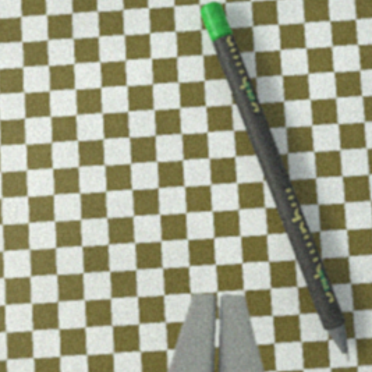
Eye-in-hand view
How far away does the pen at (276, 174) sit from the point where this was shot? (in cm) About 17.4 centimeters.
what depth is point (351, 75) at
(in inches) Its depth is about 7.0 inches.
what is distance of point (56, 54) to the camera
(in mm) Estimated at 190 millimeters.
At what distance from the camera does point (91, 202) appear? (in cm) That's 19.1 centimeters.
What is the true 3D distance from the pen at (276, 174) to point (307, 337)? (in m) My estimate is 0.065 meters.
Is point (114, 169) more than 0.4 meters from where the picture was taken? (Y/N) N
